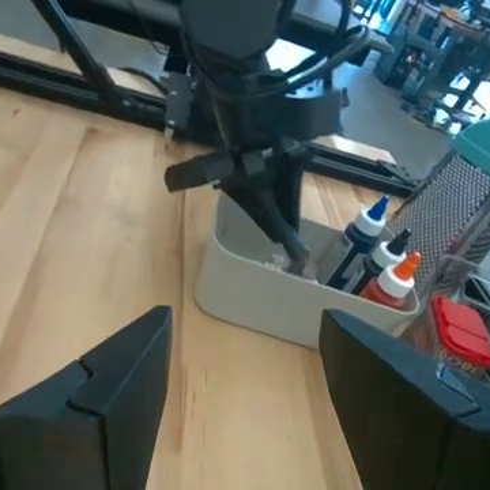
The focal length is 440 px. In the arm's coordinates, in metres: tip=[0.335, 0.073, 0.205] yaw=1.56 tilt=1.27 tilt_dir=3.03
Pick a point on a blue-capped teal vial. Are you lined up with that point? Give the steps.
Blue-capped teal vial: pixel (340, 263)
Going straight down, the gripper lands: below the picture
Gap right in the picture ≈ 0.184 m
Gap up in the picture ≈ 0.282 m
Picture right, in the arm's axes = (cos(yaw), sin(yaw)) = (cos(1.56), sin(1.56)) = (0.011, 1.000)
Picture up, in the arm's axes = (-sin(yaw), cos(yaw)) = (-1.000, 0.011)
Move = gap right · picture right + gap up · picture up = 0.184 · (0.011, 1.000) + 0.282 · (-1.000, 0.011) = (-0.280, 0.187) m
Goal = tip + move = (0.335, 0.073) + (-0.280, 0.187) = (0.055, 0.260) m
Length of the move = √((-0.280)² + 0.187²) = 0.337 m
Lined up (within 0.02 m)? 0.337 ≥ 0.02, so no
